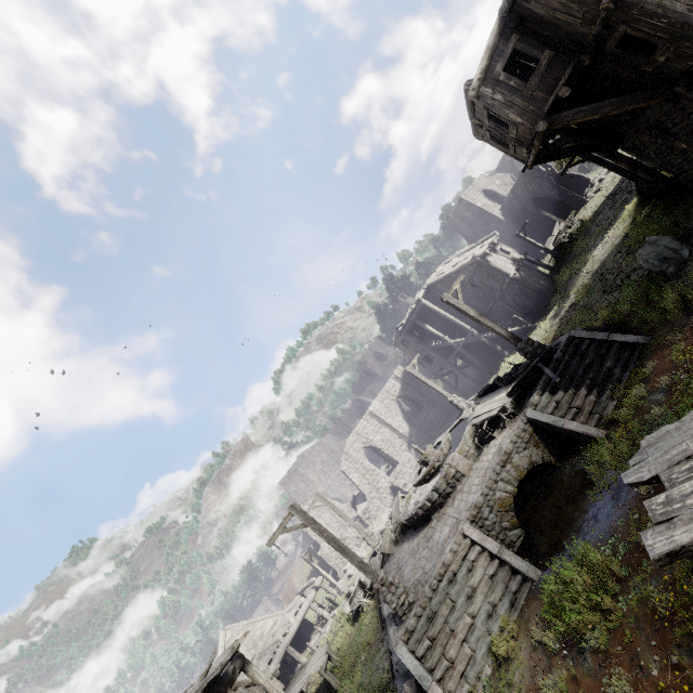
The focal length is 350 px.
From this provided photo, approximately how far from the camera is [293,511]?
11.6 m

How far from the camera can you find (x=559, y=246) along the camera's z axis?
33062 mm

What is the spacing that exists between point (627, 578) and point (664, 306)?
26.6 ft

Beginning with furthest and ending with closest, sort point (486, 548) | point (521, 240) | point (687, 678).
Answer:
1. point (521, 240)
2. point (486, 548)
3. point (687, 678)

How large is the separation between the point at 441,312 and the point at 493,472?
21463 millimetres

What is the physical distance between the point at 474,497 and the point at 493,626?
11.5 ft

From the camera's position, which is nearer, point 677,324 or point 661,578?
point 661,578

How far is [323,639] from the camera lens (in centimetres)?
2547

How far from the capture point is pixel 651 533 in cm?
296

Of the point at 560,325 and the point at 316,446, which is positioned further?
the point at 316,446

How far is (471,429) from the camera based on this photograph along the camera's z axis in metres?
15.0

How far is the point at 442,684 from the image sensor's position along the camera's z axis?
8.67 metres

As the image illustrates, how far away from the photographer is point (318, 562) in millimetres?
41062

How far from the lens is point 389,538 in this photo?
57.7ft

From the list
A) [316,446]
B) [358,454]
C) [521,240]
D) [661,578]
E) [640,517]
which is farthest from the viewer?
[316,446]

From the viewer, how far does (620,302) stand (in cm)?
1501

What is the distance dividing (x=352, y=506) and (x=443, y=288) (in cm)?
2561

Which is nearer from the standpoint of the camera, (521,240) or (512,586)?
(512,586)

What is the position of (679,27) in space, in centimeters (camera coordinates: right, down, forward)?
(812, -777, 845)

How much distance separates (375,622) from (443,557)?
32.7ft

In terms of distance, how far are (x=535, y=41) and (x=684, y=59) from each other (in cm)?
424

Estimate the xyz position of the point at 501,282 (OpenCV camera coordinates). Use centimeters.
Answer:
(1289, -534, 2873)

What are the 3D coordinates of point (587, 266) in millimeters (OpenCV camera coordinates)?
(15775, -5211, 22688)
